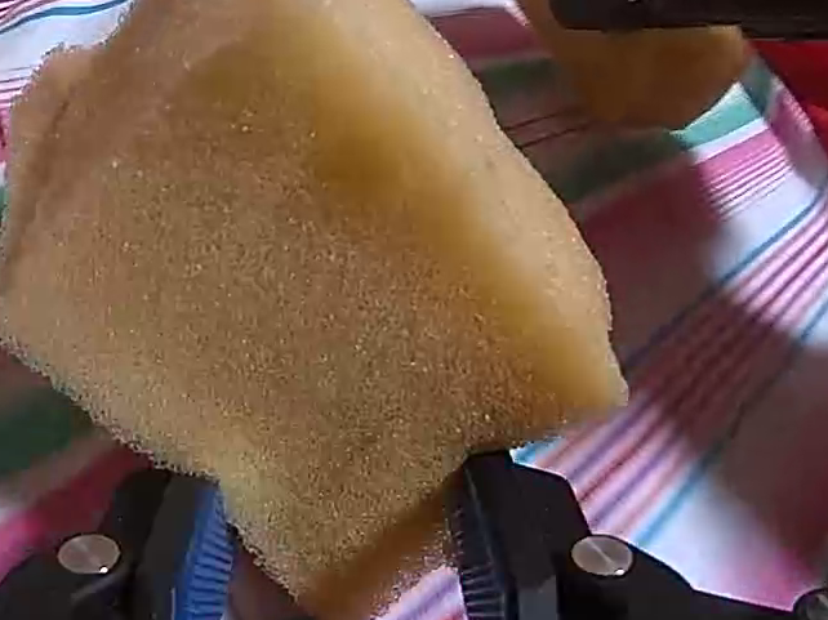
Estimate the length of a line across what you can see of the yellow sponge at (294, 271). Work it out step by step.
Actual size ≈ 7.5 cm
Endpoints: (96, 41), (460, 465)
Apparent size = √((460 − 96)² + (465 − 41)²) = 559 px
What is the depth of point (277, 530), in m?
0.103
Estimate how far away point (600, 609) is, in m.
0.071
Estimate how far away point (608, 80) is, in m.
0.228
